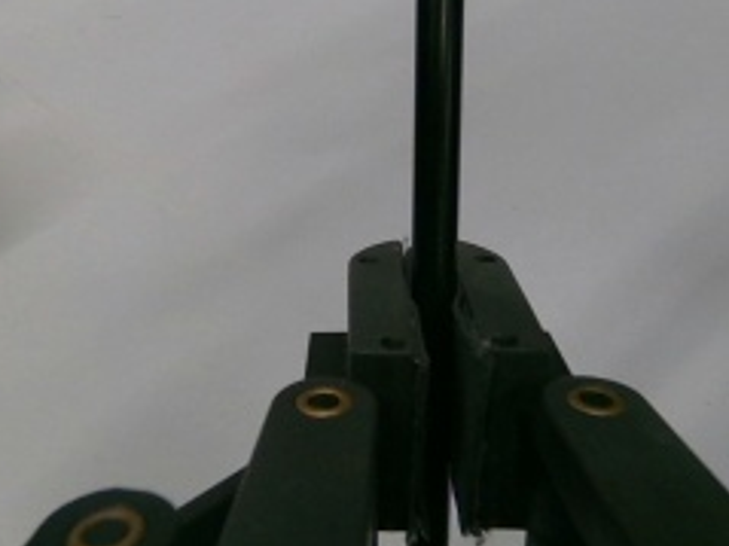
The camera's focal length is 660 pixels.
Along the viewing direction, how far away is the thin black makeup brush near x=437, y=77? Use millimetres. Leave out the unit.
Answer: 84
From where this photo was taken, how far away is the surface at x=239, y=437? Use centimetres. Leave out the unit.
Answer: 18.8
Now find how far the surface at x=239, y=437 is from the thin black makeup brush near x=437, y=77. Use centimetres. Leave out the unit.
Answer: 13.4
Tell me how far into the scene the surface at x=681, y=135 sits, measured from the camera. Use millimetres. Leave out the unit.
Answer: 246
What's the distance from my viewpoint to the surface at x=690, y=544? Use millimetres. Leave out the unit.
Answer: 54
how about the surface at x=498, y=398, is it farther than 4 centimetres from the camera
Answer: yes
